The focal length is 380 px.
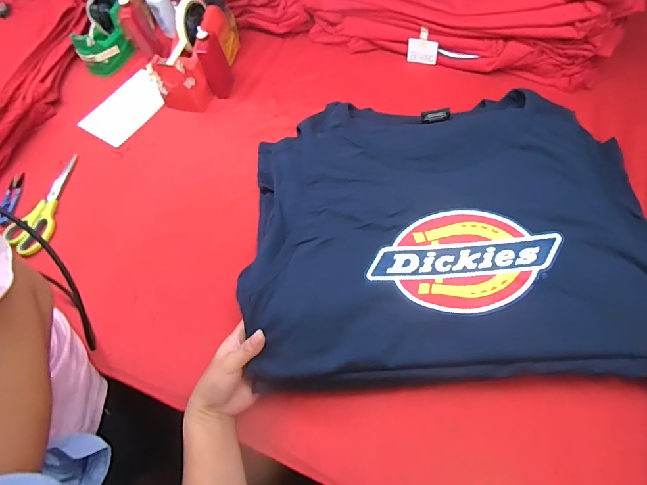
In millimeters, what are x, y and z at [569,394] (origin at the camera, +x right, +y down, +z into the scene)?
(295, 182, 436)

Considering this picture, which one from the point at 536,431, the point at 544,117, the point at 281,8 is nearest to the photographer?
the point at 536,431

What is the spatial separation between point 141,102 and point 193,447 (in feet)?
2.01

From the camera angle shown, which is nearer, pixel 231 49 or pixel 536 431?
pixel 536 431

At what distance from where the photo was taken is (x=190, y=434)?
42.5cm

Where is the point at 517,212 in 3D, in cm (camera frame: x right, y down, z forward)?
(24.7, -3.8, 46.8)

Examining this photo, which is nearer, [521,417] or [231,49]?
[521,417]

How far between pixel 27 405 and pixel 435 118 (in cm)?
55.2

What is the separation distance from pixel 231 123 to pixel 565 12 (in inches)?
22.39

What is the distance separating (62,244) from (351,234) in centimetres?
42.4

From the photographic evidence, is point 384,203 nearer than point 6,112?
Yes

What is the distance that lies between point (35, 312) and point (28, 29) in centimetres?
83.2

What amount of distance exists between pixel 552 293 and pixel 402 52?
51.7cm

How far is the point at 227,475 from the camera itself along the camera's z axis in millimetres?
409

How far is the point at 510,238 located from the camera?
46.6 cm

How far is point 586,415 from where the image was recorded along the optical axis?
419 millimetres

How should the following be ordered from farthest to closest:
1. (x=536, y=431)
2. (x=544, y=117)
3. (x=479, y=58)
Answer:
(x=479, y=58) → (x=544, y=117) → (x=536, y=431)

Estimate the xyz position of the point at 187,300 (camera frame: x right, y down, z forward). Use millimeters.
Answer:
(-192, 83, 566)

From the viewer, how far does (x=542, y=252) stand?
44.6 centimetres

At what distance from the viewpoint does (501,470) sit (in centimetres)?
42.8

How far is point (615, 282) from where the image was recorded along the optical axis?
1.361 ft

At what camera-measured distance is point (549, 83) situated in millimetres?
644

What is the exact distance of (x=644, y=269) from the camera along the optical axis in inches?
15.96
